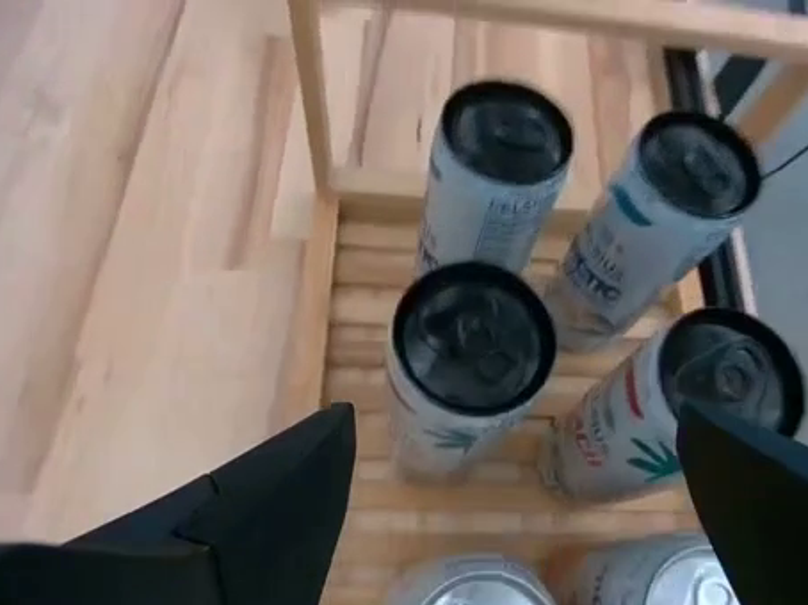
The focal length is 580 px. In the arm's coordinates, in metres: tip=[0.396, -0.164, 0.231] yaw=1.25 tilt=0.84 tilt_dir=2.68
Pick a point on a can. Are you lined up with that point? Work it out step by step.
Can: pixel (502, 136)
Going straight down, the gripper lands at: (421, 548)
Gap right in the image ≈ 0.013 m
Gap up in the image ≈ 0.138 m
Image right, in the arm's axes = (cos(yaw), sin(yaw)) = (cos(1.25), sin(1.25)) = (0.315, 0.949)
Image up, in the arm's axes = (-sin(yaw), cos(yaw)) = (-0.949, 0.315)
Move = gap right × image right + gap up × image up = 0.013 × (0.315, 0.949) + 0.138 × (-0.949, 0.315) = (-0.127, 0.056) m
New position = tip + move = (0.396, -0.164) + (-0.127, 0.056) = (0.269, -0.108) m
Distance to move = √((-0.127)² + 0.056²) = 0.139 m
Lined up (within 0.02 m)? 0.139 ≥ 0.02, so no
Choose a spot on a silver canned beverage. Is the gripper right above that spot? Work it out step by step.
Silver canned beverage: pixel (470, 596)
Going straight down, the gripper lands at: (421, 548)
Gap right in the image ≈ 0.008 m
Gap up in the image ≈ -0.027 m
Image right, in the arm's axes = (cos(yaw), sin(yaw)) = (cos(1.25), sin(1.25)) = (0.315, 0.949)
Image up, in the arm's axes = (-sin(yaw), cos(yaw)) = (-0.949, 0.315)
Move = gap right × image right + gap up × image up = 0.008 × (0.315, 0.949) + (-0.027) × (-0.949, 0.315) = (0.028, -0.001) m
New position = tip + move = (0.396, -0.164) + (0.028, -0.001) = (0.424, -0.165) m
Distance to move = √(0.028² + (-0.001)²) = 0.028 m
Lined up (within 0.02 m)? 0.028 ≥ 0.02, so no
